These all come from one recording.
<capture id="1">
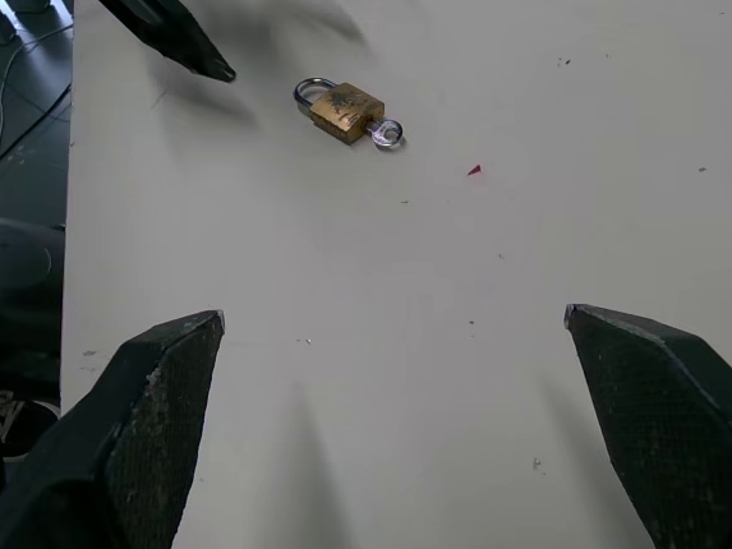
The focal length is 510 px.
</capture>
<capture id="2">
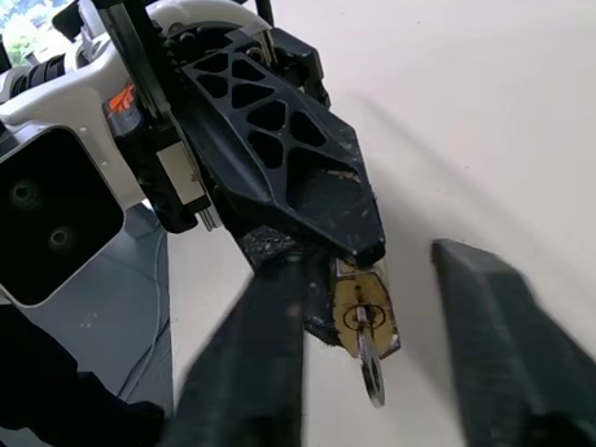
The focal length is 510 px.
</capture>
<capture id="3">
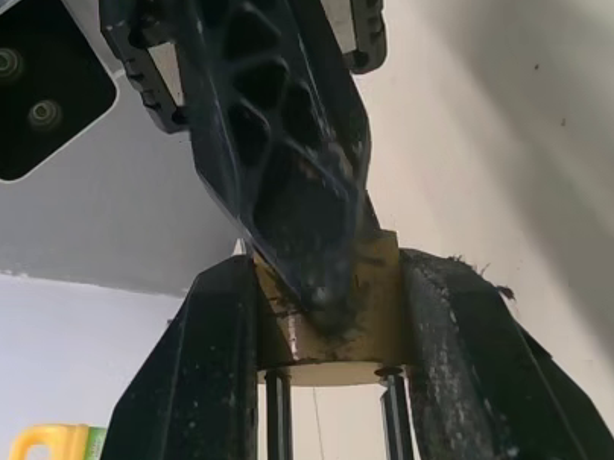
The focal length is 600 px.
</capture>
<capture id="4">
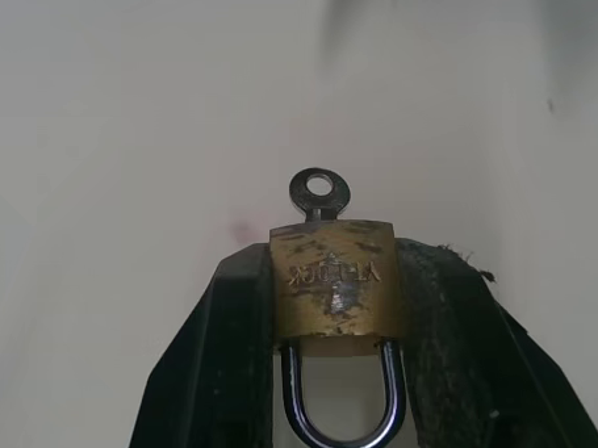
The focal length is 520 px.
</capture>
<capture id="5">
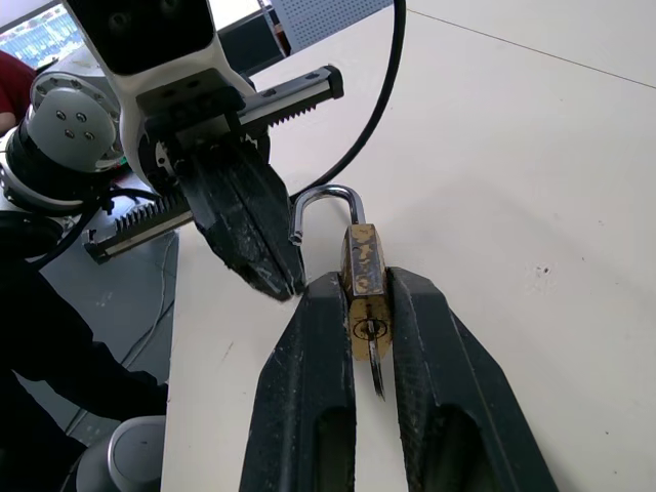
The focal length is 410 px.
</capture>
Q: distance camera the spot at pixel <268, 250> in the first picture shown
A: 19.1 cm
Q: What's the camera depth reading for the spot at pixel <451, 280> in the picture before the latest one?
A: 7.5 cm
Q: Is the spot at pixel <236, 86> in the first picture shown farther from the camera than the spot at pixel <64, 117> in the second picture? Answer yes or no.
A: yes
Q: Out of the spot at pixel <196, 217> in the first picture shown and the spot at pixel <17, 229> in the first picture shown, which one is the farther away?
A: the spot at pixel <17, 229> in the first picture shown
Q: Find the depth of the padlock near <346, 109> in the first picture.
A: 22.2 cm
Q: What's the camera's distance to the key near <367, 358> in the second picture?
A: 10.0 cm
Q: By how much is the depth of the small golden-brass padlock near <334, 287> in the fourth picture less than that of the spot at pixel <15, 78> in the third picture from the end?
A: 6.0 cm
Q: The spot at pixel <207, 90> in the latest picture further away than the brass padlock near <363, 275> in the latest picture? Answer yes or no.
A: yes
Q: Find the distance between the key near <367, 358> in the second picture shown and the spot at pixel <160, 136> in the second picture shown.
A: 7.9 cm
